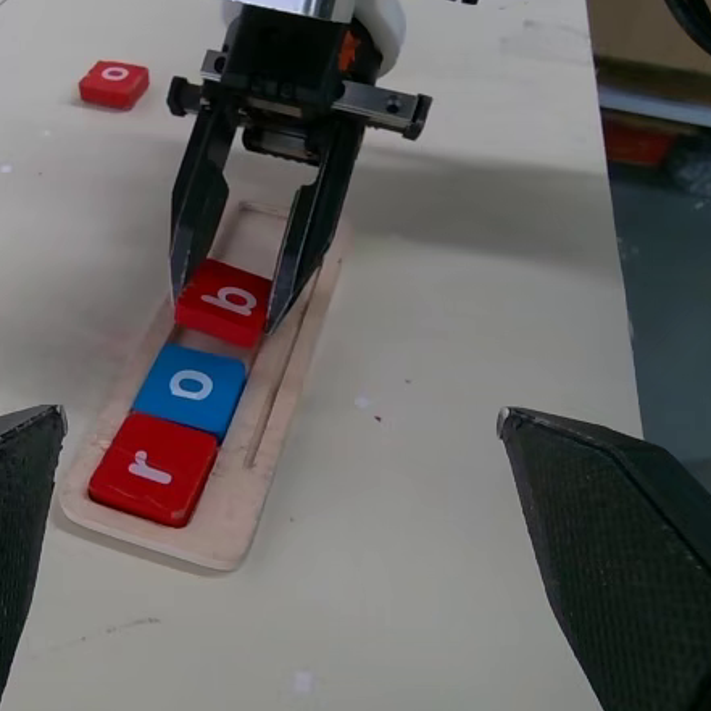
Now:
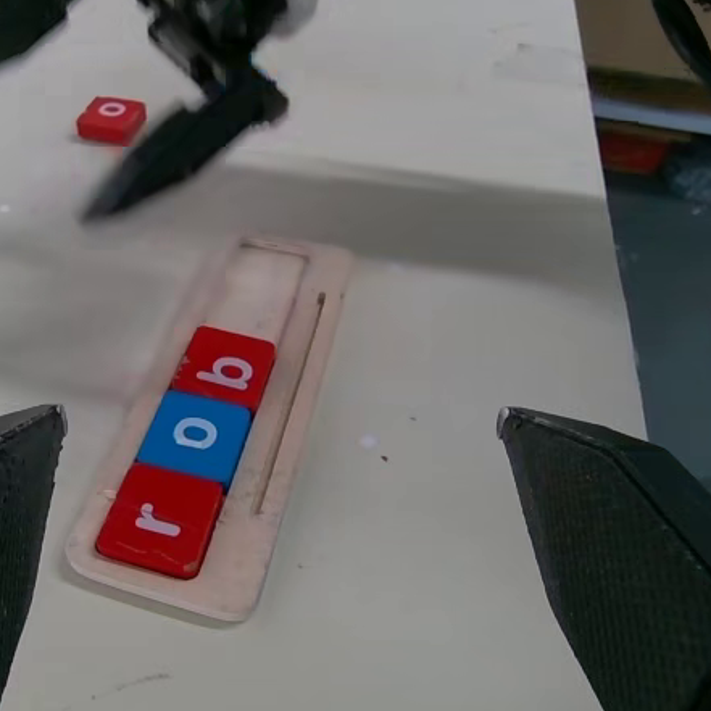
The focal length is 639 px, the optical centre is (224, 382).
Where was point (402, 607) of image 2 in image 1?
[391, 559]
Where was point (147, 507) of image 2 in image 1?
[141, 454]
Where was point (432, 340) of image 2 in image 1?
[429, 306]
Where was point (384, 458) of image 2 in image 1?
[378, 418]
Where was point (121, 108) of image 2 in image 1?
[124, 73]
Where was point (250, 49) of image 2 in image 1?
moved
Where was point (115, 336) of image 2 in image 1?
[113, 293]
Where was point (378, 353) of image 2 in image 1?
[374, 317]
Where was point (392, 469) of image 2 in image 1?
[386, 433]
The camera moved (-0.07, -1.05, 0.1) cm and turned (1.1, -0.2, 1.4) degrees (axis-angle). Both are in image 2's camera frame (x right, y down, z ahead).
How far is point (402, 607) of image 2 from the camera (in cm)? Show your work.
Match in image 1: (391, 559)
Lens distortion: small
With the camera's turn undone = (391, 559) rotated by (-1.1, 0.2, -1.4) degrees = (399, 568)
Parallax in y = 568 − 607 = -39 px
Pixels from centre = 568 − 382 = 186 px
Depth = (focal length × move down − pixels from centre × move ahead) ÷ parallax = (639 × (-1.05) − 186 × 0.1) ÷ (-39) = (-670.95 − 18.6) ÷ (-39) = -689.55 ÷ (-39) = 17.7 cm
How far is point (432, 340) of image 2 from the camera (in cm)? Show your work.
Match in image 1: (429, 306)
Lens distortion: small
With the camera's turn undone = (429, 306) rotated by (-1.1, 0.2, -1.4) degrees = (429, 313)
Parallax in y = 313 − 340 = -27 px
Pixels from centre = 313 − 382 = -69 px
Depth = (focal length × move down − pixels from centre × move ahead) ÷ parallax = (639 × (-1.05) − (-69) × 0.1) ÷ (-27) = (-670.95 − (-6.9)) ÷ (-27) = -664.05 ÷ (-27) = 24.6 cm
